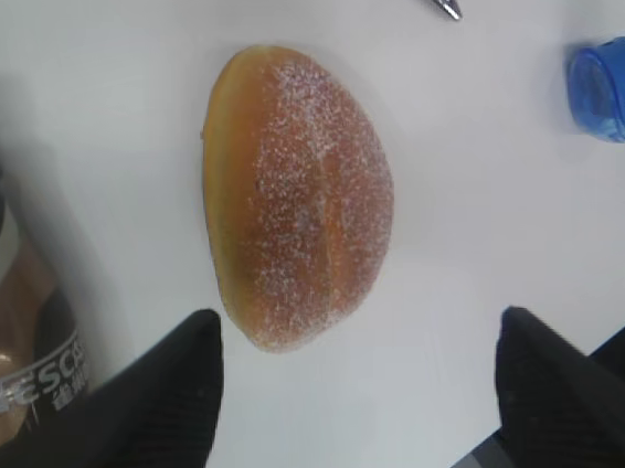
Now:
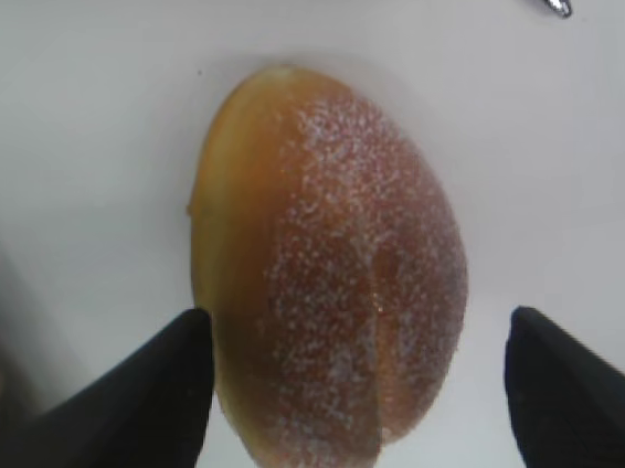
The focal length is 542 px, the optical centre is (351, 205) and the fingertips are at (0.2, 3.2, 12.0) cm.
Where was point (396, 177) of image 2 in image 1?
[339, 110]
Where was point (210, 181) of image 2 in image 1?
[217, 112]
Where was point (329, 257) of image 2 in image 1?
[294, 151]
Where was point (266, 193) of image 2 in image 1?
[253, 114]
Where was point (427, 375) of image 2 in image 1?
[363, 248]
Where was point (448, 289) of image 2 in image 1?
[376, 188]
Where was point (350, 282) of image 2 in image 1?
[307, 167]
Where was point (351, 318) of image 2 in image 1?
[308, 189]
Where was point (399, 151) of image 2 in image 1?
[341, 96]
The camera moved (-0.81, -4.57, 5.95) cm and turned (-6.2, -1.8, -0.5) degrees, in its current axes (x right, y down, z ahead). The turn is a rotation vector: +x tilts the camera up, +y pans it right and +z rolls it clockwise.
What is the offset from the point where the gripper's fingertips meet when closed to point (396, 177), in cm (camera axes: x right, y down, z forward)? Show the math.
In image 1: (339, 110)
Lens distortion: small
Without the rotation = (339, 110) rotated by (6.2, 1.8, 0.5) degrees = (357, 48)
Shift in y = 48 − 177 = -129 px
Pixels from centre = 48 − 205 = -157 px
Depth = (focal length × move down − pixels from centre × move ahead) / shift = (542 × (-4.57) − (-157) × 5.95) / (-129) = (-2476.94 − (-934.15)) / (-129) = -1542.79 / (-129) = 12.0 cm
Right of the camera = (x − centre x) × depth / focal length = (396 − 351) × 12.0 / 542 = 1.0 cm
Down from the camera = (y − centre y) × depth / focal length = (177 − 205) × 12.0 / 542 = -0.6 cm
From the fingertips = (right, down, depth) − fingertips = (1.0, -0.6, 12.0) − (0.2, 3.2, 12.0) = (0.8, -3.8, 0.0) cm
Would closing now pinch that exact spot? no
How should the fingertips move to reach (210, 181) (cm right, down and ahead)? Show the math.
In image 1: (217, 112)
Lens distortion: small
Without the rotation = (217, 112) rotated by (6.2, 1.8, 0.5) degrees = (233, 50)
Shift in y = 50 − 181 = -131 px
Pixels from centre = 50 − 205 = -155 px
Depth = (focal length × move down − pixels from centre × move ahead) / shift = (542 × (-4.57) − (-155) × 5.95) / (-131) = (-2476.94 − (-922.25)) / (-131) = -1554.69 / (-131) = 11.9 cm
Right of the camera = (x − centre x) × depth / focal length = (210 − 351) × 11.9 / 542 = -3.1 cm
Down from the camera = (y − centre y) × depth / focal length = (181 − 205) × 11.9 / 542 = -0.5 cm
From the fingertips = (right, down, depth) − fingertips = (-3.1, -0.5, 11.9) − (0.2, 3.2, 12.0) = (-3.3, -3.7, -0.1) cm
Would closing now pinch that exact spot? no
